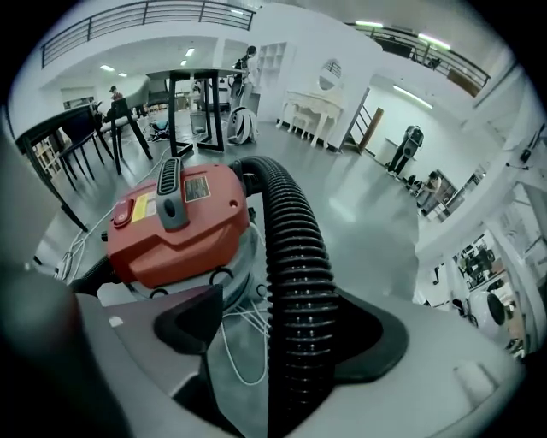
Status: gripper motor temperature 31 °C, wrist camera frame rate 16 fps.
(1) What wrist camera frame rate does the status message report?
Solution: 16 fps
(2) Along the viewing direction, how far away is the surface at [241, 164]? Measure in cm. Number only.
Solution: 25.8
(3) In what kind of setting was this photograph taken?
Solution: A large indoor room
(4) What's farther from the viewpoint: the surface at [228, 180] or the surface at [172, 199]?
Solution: surface at [228, 180]
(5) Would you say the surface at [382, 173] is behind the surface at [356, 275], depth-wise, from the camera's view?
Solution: yes
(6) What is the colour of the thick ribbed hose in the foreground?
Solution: The ribbed hose is black.
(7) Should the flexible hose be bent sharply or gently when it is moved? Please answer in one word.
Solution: Gently
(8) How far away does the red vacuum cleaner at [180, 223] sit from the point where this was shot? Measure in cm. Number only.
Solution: 14.4
